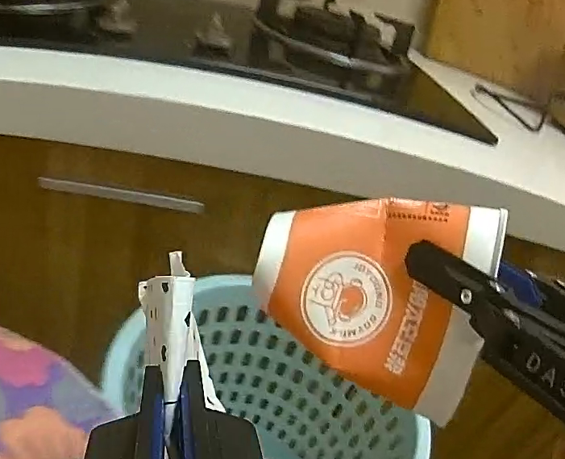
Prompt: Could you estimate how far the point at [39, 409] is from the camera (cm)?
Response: Depth: 23.6 centimetres.

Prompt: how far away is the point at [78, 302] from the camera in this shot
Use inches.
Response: Around 19.3 inches.

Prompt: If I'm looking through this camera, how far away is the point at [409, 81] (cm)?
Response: Around 60.0 centimetres.

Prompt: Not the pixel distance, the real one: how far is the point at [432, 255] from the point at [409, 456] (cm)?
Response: 22.7 centimetres or so.

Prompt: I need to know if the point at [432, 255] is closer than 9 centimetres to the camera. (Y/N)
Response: N

